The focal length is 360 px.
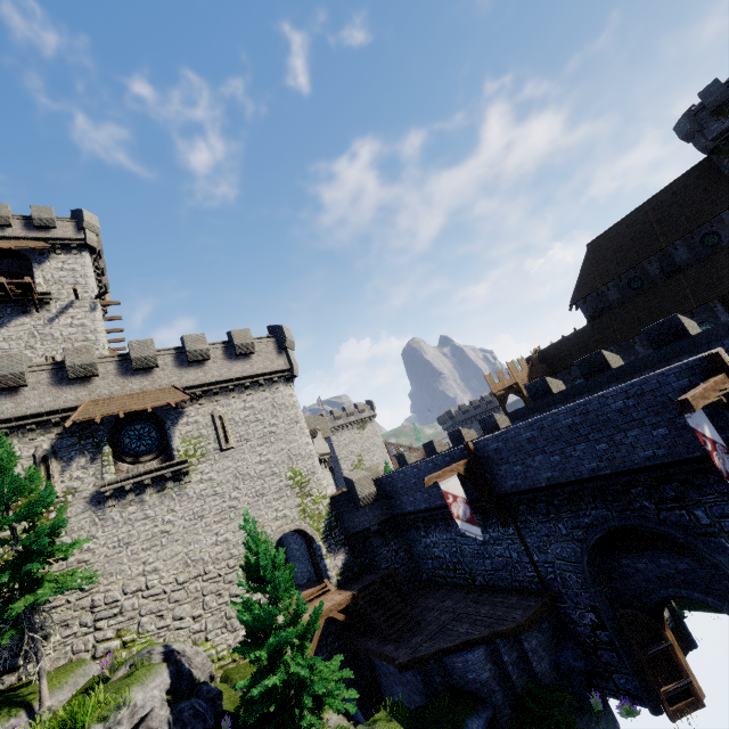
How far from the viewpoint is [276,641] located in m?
12.4

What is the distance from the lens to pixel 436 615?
59.0 ft

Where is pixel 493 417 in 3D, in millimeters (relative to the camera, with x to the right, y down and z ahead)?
(7631, 3126, 21516)

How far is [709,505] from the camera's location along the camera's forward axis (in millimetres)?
11023

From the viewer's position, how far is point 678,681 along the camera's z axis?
42.2 ft

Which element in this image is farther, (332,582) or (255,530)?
(332,582)

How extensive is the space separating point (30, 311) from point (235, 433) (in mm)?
17490

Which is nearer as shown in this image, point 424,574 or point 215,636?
point 215,636

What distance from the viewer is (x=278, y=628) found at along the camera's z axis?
13.5 m

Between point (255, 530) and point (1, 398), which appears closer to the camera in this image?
point (255, 530)

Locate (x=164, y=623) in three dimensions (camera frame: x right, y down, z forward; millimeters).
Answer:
(-9469, 12275, 17266)

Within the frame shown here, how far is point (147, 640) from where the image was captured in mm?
16688

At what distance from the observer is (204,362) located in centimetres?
2377

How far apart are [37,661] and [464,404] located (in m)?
65.6

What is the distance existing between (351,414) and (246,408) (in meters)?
40.7

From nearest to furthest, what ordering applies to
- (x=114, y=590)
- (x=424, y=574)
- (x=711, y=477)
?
(x=711, y=477)
(x=114, y=590)
(x=424, y=574)

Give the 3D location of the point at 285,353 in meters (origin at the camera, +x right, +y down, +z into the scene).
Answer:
(-5.81, -0.79, 26.77)

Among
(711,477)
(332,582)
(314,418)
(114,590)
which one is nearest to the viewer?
(711,477)

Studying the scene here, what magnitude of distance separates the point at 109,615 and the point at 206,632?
439 cm

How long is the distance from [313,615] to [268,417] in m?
13.2

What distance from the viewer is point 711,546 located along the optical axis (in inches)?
436

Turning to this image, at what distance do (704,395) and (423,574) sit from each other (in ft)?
65.9

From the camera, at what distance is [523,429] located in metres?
15.2
